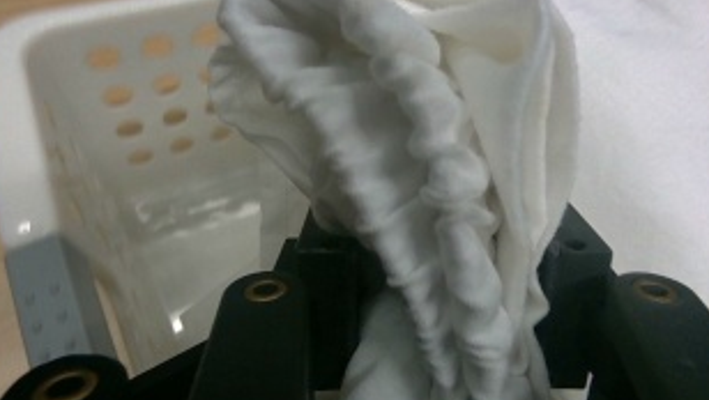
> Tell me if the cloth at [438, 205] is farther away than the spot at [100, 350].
No.
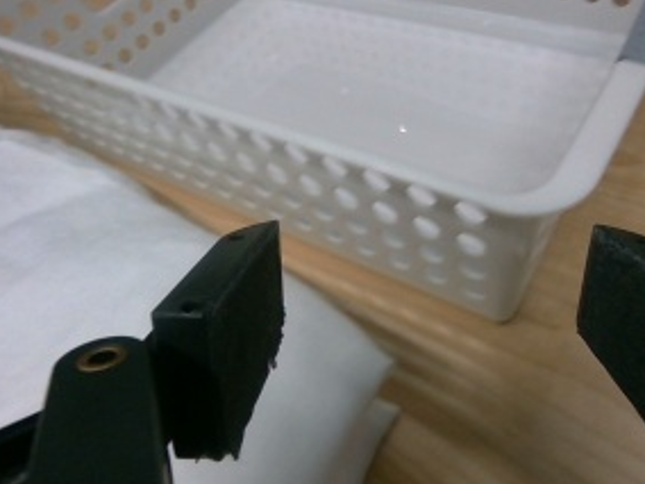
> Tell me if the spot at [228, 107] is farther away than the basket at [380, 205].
Yes.
